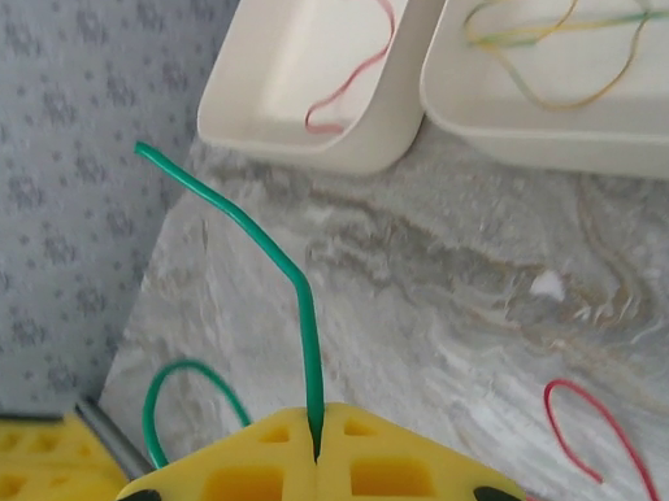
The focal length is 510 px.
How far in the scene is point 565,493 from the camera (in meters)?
0.287

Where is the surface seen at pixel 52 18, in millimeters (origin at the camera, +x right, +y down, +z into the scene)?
(-354, -292, 609)

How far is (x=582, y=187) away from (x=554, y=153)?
0.048 metres

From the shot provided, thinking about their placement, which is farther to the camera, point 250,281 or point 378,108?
point 250,281

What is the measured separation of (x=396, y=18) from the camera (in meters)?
0.480

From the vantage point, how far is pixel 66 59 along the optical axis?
629 mm

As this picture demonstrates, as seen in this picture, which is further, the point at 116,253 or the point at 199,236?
the point at 116,253

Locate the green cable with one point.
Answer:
(298, 277)

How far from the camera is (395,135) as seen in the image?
401mm

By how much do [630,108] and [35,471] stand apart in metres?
0.354

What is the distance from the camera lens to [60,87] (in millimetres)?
629

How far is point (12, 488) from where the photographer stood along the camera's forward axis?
0.142m

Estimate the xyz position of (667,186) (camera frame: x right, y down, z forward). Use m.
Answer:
(0.190, -0.037, 0.296)

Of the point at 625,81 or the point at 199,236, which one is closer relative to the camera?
the point at 625,81

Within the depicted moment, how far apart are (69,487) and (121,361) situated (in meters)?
0.566

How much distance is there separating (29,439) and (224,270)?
1.319ft

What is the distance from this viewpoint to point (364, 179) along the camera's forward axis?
17.99 inches

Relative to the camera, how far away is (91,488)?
0.459 feet
